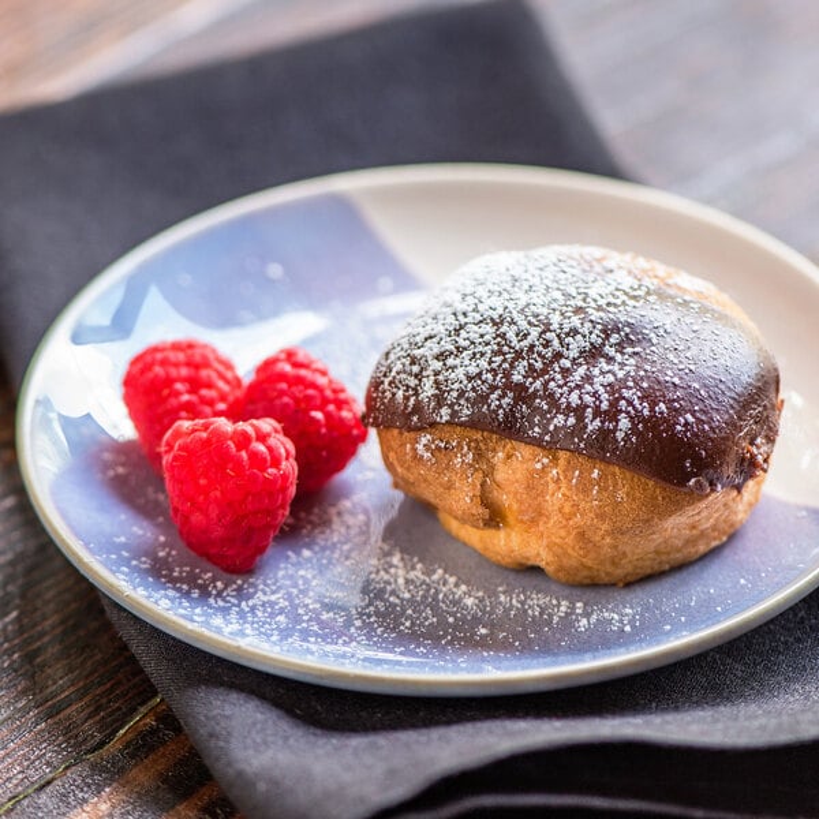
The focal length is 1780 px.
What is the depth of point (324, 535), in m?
0.31
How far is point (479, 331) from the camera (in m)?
0.30
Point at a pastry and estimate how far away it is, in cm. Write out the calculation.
Location: (578, 414)
Endpoints: (369, 389), (774, 434)
Apparent span = √((774 − 369)² + (434 − 389)²) = 407 px
True span ≈ 6.7 cm
Distance from the camera = focal length × true span ÷ apparent span = 1780 × 6.7 ÷ 407 = 29.3 cm
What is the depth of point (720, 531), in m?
0.30
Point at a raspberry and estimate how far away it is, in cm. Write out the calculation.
Location: (228, 486)
Endpoints: (221, 418), (238, 571)
Apparent span = √((238 − 221)² + (571 − 418)²) = 154 px
True span ≈ 2.5 cm
Distance from the camera = focal length × true span ÷ apparent span = 1780 × 2.5 ÷ 154 = 28.9 cm
